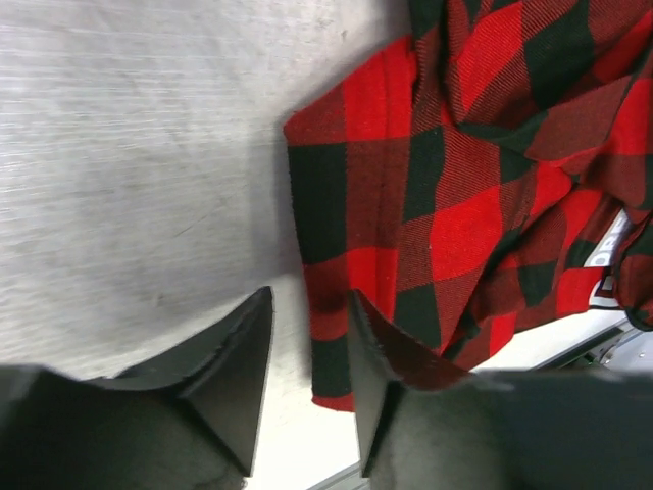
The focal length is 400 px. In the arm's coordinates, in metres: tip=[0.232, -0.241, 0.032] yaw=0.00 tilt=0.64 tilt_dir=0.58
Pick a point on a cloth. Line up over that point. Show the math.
Cloth: at (470, 167)
Going straight down, the gripper lands at: (300, 284)
Offset right in the picture ≈ 0.072 m
Offset up in the picture ≈ 0.037 m
Picture right, in the arm's axes = (cos(yaw), sin(yaw)) = (cos(0.00), sin(0.00)) = (1.000, 0.000)
Picture up, in the arm's axes = (-sin(yaw), cos(yaw)) = (0.000, 1.000)
Move = offset right × picture right + offset up × picture up = 0.072 × (1.000, 0.000) + 0.037 × (0.000, 1.000) = (0.072, 0.037) m
New position = tip + move = (0.232, -0.241) + (0.072, 0.037) = (0.304, -0.204) m
Distance to move = √(0.072² + 0.037²) = 0.081 m
Lined up already (within 0.02 m)? 0.081 ≥ 0.02, so no
